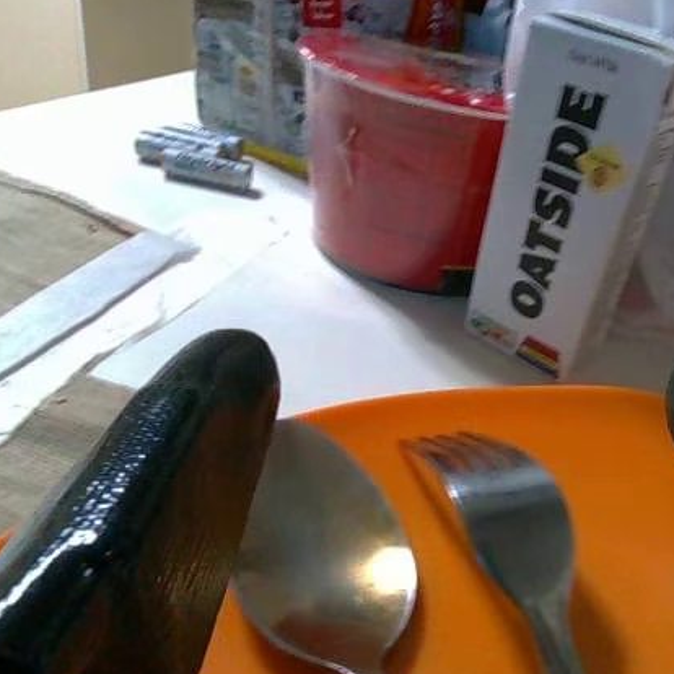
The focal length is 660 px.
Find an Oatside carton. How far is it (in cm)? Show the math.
Location: (582, 191)
Opposite edges: (538, 366), (616, 35)
Apparent size = √((616 − 538)² + (366 − 35)²) = 340 px
Actual size ≈ 11.0 cm
Depth = focal length × actual size / apparent size = 660 × 11.0 / 340 = 21.4 cm
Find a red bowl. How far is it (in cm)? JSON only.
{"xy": [393, 160], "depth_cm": 24.4}
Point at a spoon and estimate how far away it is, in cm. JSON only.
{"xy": [323, 554], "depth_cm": 14.0}
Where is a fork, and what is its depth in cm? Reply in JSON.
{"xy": [515, 539], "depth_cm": 14.3}
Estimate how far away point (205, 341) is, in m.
0.088
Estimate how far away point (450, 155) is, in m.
0.235
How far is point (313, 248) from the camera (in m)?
0.295
